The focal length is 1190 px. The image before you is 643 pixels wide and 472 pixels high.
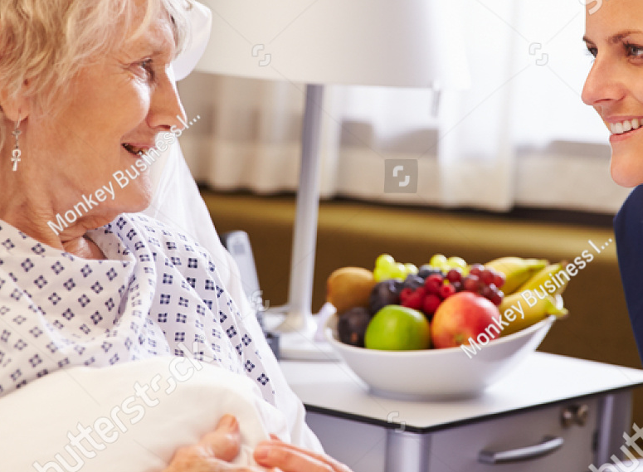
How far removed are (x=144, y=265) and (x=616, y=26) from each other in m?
0.60

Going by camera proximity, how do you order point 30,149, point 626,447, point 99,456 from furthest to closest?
point 626,447 → point 30,149 → point 99,456

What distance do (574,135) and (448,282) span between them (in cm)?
86

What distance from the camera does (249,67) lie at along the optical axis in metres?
1.83

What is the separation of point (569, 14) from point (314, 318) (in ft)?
2.81

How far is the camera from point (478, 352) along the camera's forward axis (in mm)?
1631

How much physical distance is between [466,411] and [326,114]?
3.86 feet

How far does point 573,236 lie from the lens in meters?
2.42

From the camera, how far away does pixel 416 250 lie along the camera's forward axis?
2.54m

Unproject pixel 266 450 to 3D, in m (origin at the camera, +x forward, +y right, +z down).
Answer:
(1.07, -0.05, 0.19)

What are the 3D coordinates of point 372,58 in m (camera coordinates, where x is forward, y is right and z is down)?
(1.83, 0.08, -0.28)

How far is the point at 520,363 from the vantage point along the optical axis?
1.80 metres

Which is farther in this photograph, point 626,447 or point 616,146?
point 626,447

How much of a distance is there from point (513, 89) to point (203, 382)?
1.57 metres

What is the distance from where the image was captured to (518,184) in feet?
8.28

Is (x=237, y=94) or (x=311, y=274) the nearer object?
(x=311, y=274)

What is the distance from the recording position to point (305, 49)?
1.81 meters

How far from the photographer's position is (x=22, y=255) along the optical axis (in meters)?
1.12

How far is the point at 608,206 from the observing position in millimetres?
2426

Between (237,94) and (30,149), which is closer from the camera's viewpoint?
(30,149)

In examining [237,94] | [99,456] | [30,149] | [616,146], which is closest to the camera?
[99,456]

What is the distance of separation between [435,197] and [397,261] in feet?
0.53

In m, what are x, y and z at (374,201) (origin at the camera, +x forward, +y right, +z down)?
(2.70, 0.12, -0.08)
